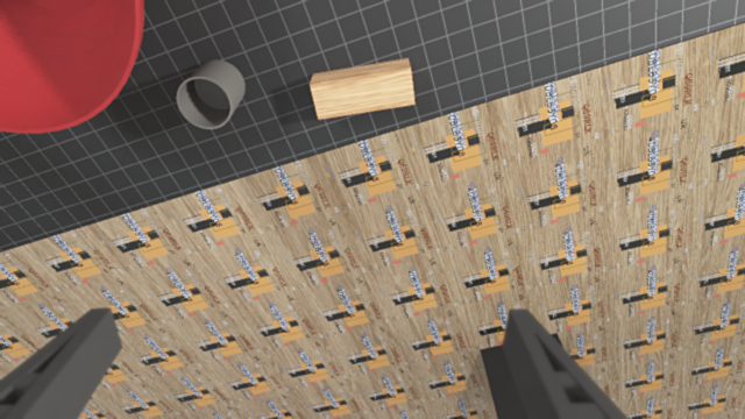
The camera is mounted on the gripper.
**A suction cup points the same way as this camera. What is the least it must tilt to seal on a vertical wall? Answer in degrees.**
About 56 degrees

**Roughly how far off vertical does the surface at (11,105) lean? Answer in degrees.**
About 24 degrees

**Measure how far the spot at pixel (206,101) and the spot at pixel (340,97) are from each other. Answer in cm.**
About 10.0 cm

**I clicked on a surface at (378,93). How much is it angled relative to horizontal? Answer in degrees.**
About 0 degrees

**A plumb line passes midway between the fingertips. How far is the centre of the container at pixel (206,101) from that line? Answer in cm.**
About 10.1 cm

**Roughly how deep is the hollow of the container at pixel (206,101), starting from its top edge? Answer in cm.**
About 3.2 cm

